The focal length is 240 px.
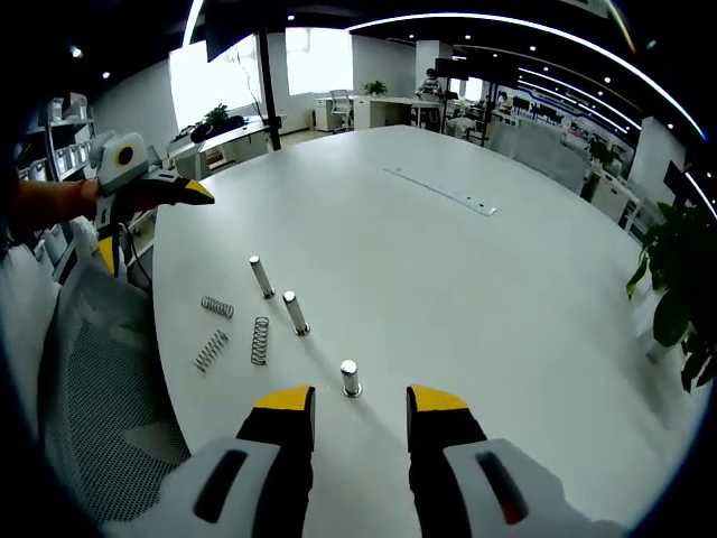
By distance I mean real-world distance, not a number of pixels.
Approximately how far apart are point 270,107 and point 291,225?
0.787 meters

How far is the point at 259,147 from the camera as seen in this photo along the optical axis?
231.5 centimetres

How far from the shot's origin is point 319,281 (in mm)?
296

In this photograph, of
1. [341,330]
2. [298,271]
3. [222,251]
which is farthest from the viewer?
[222,251]

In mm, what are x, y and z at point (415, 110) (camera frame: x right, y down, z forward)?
(889, -2861, 3226)

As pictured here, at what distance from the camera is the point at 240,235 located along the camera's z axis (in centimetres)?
37.2

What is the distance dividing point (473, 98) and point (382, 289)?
6467mm

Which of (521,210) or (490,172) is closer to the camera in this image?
(521,210)

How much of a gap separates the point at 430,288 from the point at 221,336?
260 mm

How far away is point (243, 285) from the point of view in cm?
29.3

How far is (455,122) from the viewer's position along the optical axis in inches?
127.73

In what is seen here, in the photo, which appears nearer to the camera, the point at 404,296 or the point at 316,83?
the point at 404,296

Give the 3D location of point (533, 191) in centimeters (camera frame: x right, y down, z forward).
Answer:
(51.2, -26.1, 53.8)

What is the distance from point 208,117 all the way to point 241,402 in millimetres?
3366

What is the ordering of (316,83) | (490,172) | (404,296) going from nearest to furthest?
(404,296) < (490,172) < (316,83)

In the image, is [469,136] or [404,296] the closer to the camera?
[404,296]

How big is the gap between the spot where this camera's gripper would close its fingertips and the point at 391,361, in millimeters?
102

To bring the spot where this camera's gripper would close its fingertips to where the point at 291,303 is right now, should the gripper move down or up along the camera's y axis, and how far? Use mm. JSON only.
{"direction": "up", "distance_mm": 39}

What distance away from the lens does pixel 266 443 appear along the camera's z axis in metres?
0.061

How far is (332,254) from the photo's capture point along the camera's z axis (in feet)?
1.086

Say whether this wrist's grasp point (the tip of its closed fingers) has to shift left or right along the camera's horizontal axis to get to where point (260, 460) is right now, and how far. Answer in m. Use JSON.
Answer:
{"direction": "left", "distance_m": 0.034}

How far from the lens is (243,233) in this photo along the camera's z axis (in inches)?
14.85

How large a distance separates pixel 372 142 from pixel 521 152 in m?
0.629

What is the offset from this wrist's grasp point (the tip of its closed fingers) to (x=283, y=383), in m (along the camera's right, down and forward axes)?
(-0.080, 0.041, 0.079)

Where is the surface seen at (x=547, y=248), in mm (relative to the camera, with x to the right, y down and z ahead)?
(350, -57, 347)

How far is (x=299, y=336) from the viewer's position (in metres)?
0.242

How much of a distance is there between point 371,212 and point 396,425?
0.339 metres
